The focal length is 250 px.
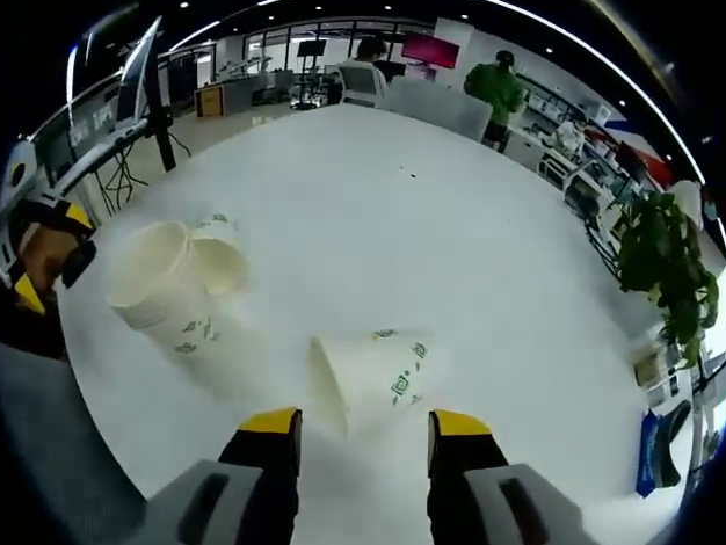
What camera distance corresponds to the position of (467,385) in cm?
19.2

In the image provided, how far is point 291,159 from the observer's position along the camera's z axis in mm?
435

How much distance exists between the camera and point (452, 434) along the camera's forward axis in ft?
0.232

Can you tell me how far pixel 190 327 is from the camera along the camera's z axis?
0.438ft

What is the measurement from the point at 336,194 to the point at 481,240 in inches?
9.19

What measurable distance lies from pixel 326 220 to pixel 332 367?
8.91 inches

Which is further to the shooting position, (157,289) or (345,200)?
(345,200)

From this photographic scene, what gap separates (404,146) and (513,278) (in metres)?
0.437

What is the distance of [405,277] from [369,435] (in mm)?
167

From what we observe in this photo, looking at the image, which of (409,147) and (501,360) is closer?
(501,360)

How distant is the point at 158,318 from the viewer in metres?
0.107

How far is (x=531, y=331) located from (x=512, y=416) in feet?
0.384

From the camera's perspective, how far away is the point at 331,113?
29.17 inches

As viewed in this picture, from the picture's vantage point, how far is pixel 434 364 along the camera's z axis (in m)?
0.154

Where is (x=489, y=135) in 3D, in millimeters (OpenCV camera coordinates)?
(1151, -1292, 1752)

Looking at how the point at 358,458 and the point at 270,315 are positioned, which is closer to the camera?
the point at 358,458

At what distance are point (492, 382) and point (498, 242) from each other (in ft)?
0.767

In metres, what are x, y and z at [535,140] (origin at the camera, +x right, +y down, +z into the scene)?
(1.809, -1.455, 1.818)

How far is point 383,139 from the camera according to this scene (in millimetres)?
575

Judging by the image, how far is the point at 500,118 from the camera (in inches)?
62.27

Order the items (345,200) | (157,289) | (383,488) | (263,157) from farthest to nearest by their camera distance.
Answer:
1. (263,157)
2. (345,200)
3. (383,488)
4. (157,289)

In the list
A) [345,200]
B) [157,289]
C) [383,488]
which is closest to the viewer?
[157,289]

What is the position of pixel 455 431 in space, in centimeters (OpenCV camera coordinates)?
(3.5, 5.9, 7.2)
